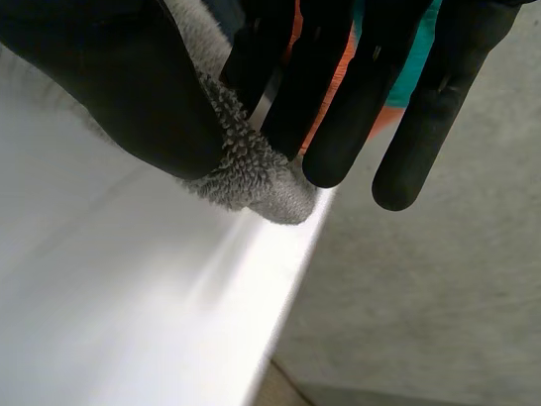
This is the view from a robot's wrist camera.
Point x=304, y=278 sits 98 centimetres from the camera.
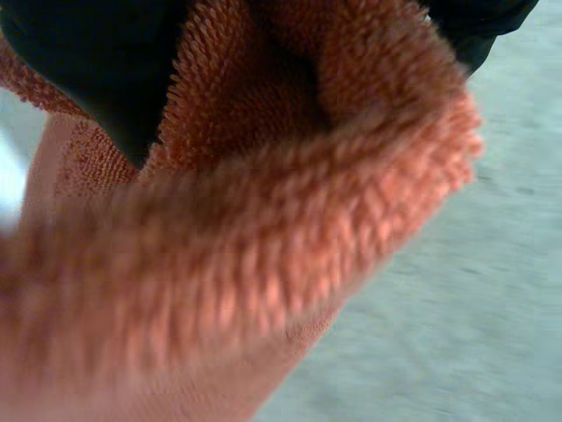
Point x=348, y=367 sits 49 centimetres from the camera.
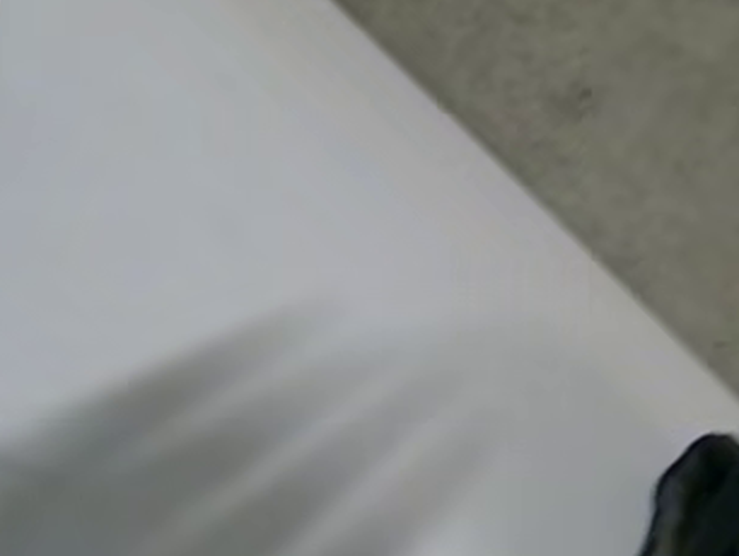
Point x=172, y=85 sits 43 centimetres from the camera.
